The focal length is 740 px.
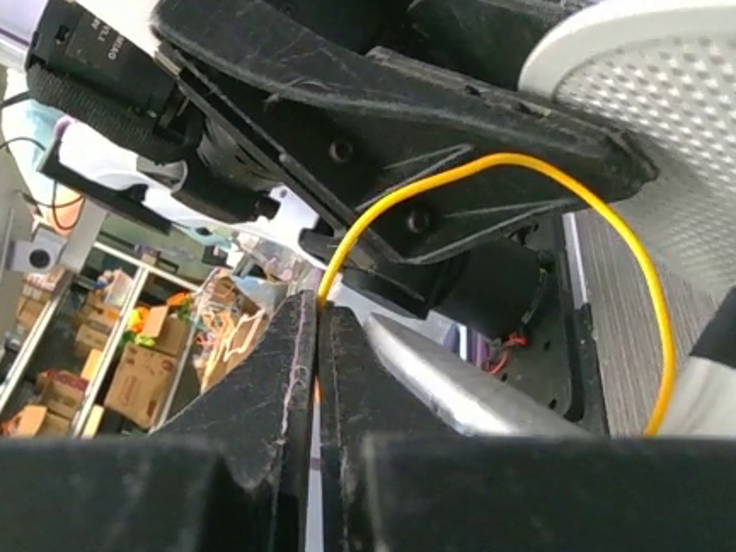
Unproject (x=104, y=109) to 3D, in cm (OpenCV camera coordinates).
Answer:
(-10.0, -6.3, 27.1)

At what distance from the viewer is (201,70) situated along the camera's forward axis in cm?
18.6

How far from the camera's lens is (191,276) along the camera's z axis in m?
4.431

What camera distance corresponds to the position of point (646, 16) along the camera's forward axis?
11.5 centimetres

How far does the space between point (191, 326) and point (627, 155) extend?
4.197 metres

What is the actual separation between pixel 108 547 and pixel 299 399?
6.2cm

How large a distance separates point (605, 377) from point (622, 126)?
10.61 inches

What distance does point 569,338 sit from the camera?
1.388 ft

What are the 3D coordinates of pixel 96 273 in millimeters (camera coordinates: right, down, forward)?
(-1533, -15, 4074)

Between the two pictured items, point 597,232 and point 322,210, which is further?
point 597,232

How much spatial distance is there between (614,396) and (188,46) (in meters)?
0.290

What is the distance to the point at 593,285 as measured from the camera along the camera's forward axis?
0.436 m

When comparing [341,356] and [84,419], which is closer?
[341,356]

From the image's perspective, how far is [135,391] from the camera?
3.812 m

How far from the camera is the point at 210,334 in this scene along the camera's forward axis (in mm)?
4103

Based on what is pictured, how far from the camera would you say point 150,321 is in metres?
4.036

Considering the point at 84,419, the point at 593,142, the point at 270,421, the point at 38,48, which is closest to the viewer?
the point at 270,421

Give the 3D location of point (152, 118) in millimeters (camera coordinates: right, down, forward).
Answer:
(-82, -60, 274)

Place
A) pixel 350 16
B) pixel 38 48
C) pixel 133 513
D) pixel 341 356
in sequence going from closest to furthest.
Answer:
1. pixel 133 513
2. pixel 341 356
3. pixel 350 16
4. pixel 38 48

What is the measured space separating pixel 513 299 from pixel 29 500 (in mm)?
429

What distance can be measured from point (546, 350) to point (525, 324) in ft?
0.081

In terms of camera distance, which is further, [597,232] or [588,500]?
[597,232]

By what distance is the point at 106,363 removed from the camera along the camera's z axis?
12.408 ft
